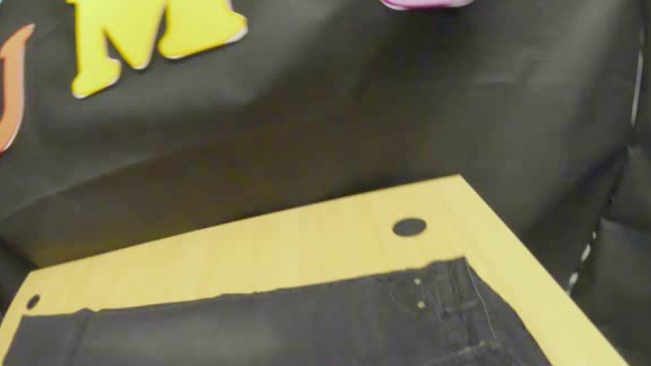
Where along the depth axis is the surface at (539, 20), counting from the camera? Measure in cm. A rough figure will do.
Roughly 51 centimetres.
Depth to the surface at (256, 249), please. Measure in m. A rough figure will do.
That's 0.57 metres.
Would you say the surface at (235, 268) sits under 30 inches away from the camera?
yes
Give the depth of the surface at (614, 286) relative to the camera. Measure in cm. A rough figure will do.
Depth: 68 centimetres.
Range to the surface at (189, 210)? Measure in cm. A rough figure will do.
Approximately 66 centimetres.
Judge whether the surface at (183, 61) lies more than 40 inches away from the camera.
no
